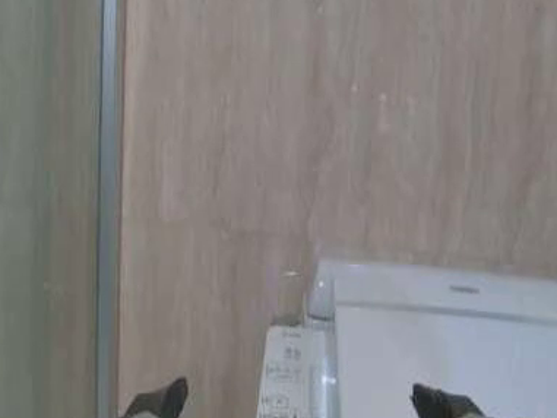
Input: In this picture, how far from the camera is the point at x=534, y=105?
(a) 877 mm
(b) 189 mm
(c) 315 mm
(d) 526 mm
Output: a
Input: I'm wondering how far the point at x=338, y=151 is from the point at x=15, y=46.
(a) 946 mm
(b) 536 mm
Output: b
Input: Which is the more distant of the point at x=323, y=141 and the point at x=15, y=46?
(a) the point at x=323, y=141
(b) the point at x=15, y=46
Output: a
